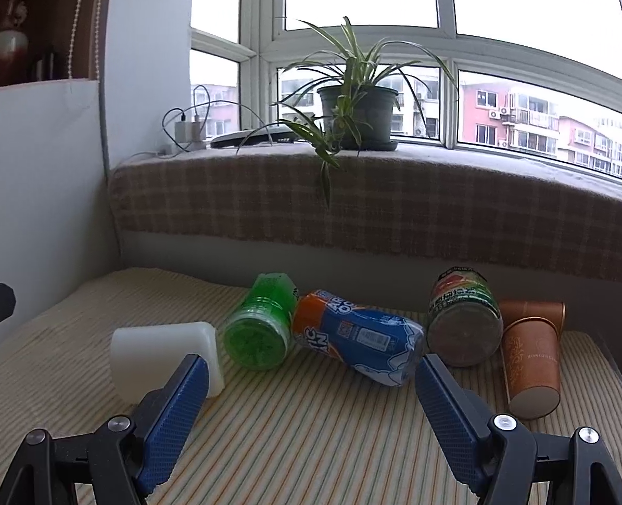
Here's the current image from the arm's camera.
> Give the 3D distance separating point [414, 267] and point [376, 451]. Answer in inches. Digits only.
10.7
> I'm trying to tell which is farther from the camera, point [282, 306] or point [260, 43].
point [260, 43]
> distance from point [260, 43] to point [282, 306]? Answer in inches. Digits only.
44.2
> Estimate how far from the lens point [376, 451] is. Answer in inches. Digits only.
8.4
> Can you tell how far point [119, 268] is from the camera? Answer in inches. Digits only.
24.1
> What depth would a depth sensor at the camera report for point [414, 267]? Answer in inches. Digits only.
16.9
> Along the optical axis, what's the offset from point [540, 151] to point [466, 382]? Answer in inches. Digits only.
-25.9
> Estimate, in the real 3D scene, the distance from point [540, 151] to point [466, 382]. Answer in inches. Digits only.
42.9
